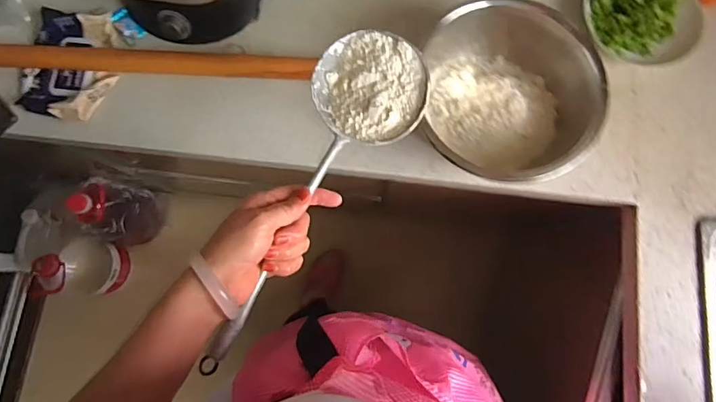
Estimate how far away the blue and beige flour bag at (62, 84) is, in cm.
68.8
